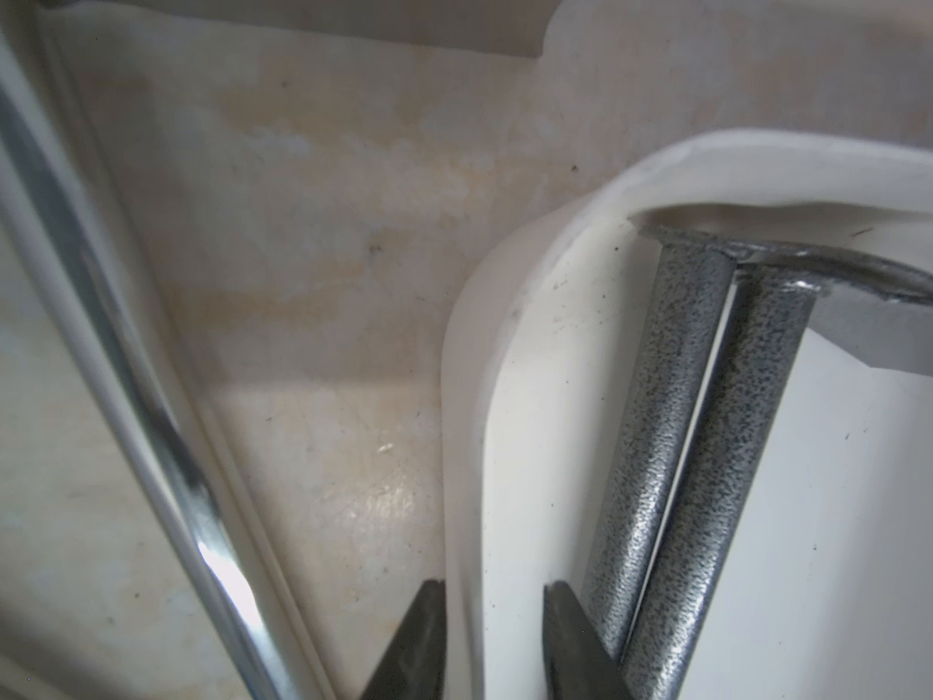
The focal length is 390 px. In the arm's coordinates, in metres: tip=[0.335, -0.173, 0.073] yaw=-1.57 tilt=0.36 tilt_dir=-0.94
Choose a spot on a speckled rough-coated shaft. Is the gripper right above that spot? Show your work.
Speckled rough-coated shaft: pixel (694, 268)
Going straight down, the gripper lands at: (433, 462)
Error right in the picture ≈ 0.078 m
Error up in the picture ≈ 0.067 m
Picture right, in the arm's axes = (cos(yaw), sin(yaw)) = (cos(-1.57), sin(-1.57)) = (0.001, -1.000)
Picture up, in the arm's axes = (-sin(yaw), cos(yaw)) = (1.000, 0.001)
Move = error right × picture right + error up × picture up = 0.078 × (0.001, -1.000) + 0.067 × (1.000, 0.001) = (0.067, -0.078) m
Target = tip + move = (0.335, -0.173) + (0.067, -0.078) = (0.402, -0.251) m
Length of the move = √(0.067² + (-0.078)²) = 0.103 m
Lined up (within 0.02 m)? 0.103 ≥ 0.02, so no
